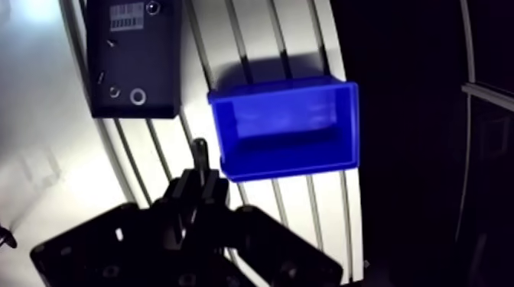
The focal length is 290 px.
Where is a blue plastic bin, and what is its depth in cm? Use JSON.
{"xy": [286, 120], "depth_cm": 38.6}
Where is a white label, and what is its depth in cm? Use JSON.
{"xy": [127, 14], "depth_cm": 32.7}
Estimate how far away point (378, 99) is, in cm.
129.2
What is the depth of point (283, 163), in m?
0.356
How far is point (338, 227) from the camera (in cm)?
45.5
